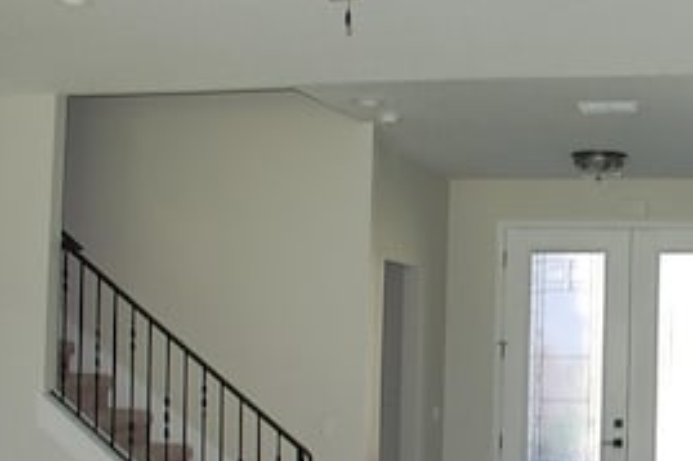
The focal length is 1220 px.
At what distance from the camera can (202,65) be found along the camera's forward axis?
20.1 feet

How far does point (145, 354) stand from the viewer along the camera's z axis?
25.0 ft

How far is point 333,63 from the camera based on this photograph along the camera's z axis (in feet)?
19.3

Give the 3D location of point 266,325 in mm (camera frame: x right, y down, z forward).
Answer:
(-466, 570, 7363)

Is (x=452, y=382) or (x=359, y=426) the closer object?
(x=359, y=426)

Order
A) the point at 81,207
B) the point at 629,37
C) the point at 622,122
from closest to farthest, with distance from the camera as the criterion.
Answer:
1. the point at 629,37
2. the point at 622,122
3. the point at 81,207

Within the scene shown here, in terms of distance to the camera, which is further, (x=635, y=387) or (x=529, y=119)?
(x=635, y=387)

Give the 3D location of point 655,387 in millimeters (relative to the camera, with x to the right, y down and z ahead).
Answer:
(2190, 1114, 8441)

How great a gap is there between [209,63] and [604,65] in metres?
1.91

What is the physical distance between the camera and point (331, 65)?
592cm

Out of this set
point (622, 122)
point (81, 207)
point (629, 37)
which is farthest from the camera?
point (81, 207)

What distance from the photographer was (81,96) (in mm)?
7369

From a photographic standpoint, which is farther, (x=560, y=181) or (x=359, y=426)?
(x=560, y=181)

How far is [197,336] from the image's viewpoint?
24.8 feet

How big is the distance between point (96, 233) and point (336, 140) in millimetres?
1682

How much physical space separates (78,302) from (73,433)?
1.44m

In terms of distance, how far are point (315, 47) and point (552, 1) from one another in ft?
3.98

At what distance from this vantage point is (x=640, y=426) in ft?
27.7

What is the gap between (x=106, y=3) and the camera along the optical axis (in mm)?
5646

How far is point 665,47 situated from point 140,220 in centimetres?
367

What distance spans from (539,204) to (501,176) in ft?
1.17

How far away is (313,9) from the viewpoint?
5465 millimetres

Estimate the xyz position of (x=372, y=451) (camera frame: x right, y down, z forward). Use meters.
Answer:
(0.15, 1.31, 7.17)
